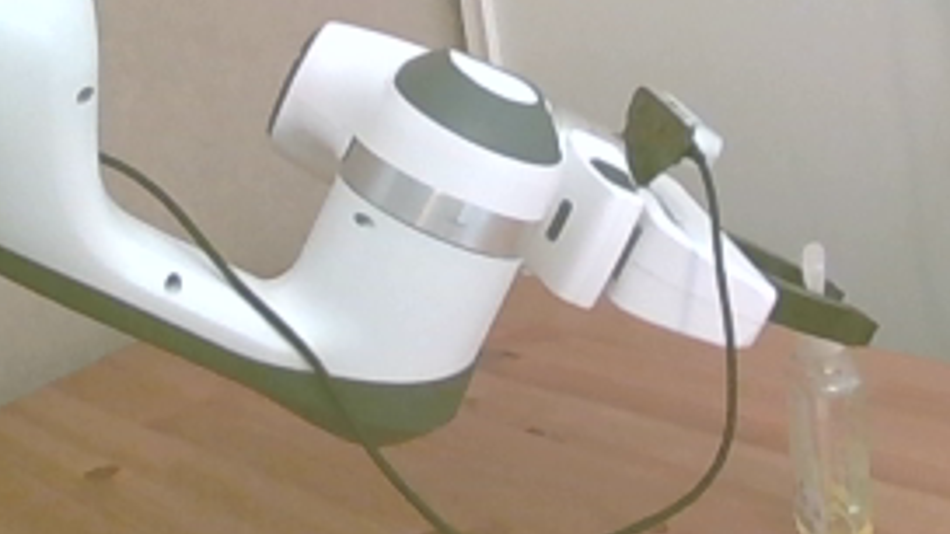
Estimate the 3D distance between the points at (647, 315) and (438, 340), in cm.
11.5
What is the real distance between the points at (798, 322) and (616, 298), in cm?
13.4
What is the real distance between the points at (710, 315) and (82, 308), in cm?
29.4
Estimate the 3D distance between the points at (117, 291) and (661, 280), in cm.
25.8
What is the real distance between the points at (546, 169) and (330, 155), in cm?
12.1
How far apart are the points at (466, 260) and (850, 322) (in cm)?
26.7
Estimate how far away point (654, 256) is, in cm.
66.8
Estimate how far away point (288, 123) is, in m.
0.676
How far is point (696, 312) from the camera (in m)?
0.671
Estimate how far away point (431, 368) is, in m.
0.611
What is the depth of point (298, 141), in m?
0.679
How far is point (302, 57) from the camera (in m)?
0.684
